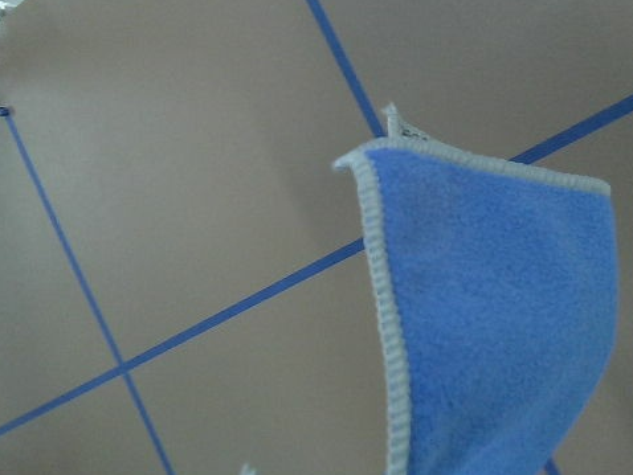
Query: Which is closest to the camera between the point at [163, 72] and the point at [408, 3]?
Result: The point at [408, 3]
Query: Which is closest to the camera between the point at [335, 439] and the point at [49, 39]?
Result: The point at [335, 439]
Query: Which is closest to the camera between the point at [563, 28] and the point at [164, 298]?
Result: The point at [563, 28]
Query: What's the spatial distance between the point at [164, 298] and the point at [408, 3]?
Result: 0.375 m
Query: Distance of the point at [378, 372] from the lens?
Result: 0.527 m
